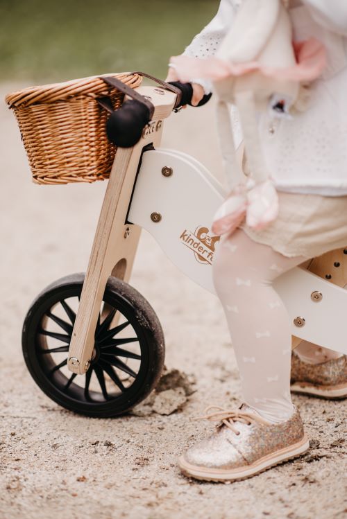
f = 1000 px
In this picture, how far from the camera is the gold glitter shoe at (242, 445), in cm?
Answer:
Roughly 121.6 cm from the viewpoint.
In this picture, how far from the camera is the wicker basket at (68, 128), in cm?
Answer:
Roughly 120.6 cm from the viewpoint.
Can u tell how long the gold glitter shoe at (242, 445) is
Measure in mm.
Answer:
About 157 mm, I think.
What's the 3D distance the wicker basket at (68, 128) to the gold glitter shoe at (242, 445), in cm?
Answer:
Straight line: 43.8 cm.
